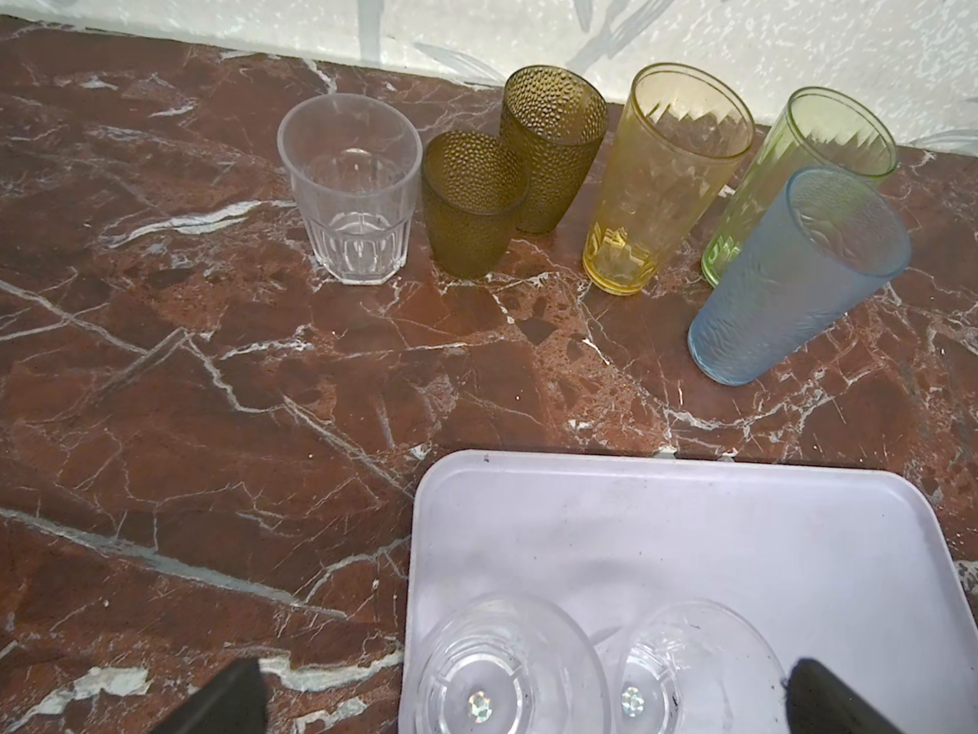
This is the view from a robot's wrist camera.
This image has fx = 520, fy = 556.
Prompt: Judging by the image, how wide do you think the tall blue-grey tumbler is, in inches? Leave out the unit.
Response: 2.8

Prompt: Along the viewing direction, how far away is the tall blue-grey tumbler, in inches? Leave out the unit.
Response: 12.2

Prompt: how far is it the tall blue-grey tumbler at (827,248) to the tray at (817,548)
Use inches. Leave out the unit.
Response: 7.6

